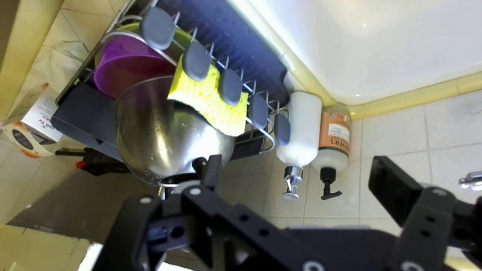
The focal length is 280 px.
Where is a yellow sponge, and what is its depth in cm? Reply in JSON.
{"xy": [211, 100], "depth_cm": 36.2}
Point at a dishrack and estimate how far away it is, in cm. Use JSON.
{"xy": [158, 28], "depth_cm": 35.4}
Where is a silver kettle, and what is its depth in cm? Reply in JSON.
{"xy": [166, 127], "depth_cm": 37.5}
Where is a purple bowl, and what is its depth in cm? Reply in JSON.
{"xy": [128, 63], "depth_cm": 40.0}
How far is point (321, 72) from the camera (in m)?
0.517
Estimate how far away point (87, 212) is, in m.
1.217
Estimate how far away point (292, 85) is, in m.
0.523
